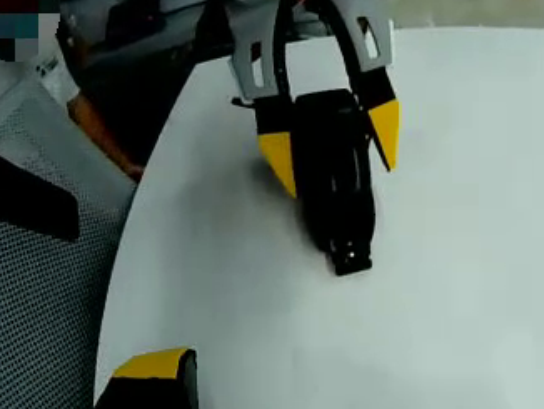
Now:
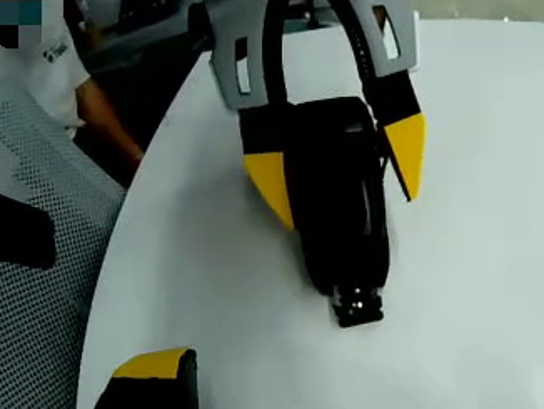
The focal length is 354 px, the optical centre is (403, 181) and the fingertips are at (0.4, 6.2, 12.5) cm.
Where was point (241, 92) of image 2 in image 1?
[256, 86]
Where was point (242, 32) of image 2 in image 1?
[257, 37]
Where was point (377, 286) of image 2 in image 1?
[366, 238]
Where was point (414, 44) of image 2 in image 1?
[390, 45]
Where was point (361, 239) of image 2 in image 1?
[352, 196]
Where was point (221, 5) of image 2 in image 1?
[239, 16]
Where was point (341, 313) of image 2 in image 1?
[337, 260]
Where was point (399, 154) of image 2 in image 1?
[380, 132]
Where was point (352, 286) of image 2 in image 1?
[346, 239]
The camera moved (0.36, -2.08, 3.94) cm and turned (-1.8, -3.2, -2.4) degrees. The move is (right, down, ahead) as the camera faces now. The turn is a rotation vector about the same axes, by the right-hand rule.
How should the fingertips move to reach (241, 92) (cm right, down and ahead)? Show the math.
Same point in image 1: (256, 86)
Lens distortion: large, but it mostly cancels out here
Without the rotation = (256, 86) rotated by (1.8, 3.2, 2.4) degrees = (282, 70)
Parallax in x = 282 - 241 = 41 px
Pixels from centre = 282 - 403 = -121 px
Depth = (focal length × move right - pixels from centre × move ahead) / parallax = (354 × 0.36 - (-121) × 3.94) / 41 = (127.44 - (-476.74)) / 41 = 604.18 / 41 = 14.7 cm
Right of the camera ≈ -7.5 cm
Down from the camera ≈ -4.1 cm
From the fingertips = (right, down, depth) - fingertips = (-7.5, -4.1, 14.7) - (0.4, 6.2, 12.5) = (-7.9, -10.3, 2.2) cm
If I closed now, would that point be between the fingertips? no
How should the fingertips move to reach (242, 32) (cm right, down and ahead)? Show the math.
Same point in image 1: (257, 37)
Lens distortion: large, but it mostly cancels out here
Without the rotation = (257, 37) rotated by (1.8, 3.2, 2.4) degrees = (284, 21)
Parallax in x = 284 - 242 = 42 px
Pixels from centre = 284 - 403 = -119 px
Depth = (focal length × move right - pixels from centre × move ahead) / parallax = (354 × 0.36 - (-119) × 3.94) / 42 = (127.44 - (-468.86)) / 42 = 596.3 / 42 = 14.2 cm
Right of the camera ≈ -7.5 cm
Down from the camera ≈ -6.9 cm
From the fingertips = (right, down, depth) - fingertips = (-7.5, -6.9, 14.2) - (0.4, 6.2, 12.5) = (-7.9, -13.1, 1.7) cm
If I closed now, would that point be between the fingertips? no
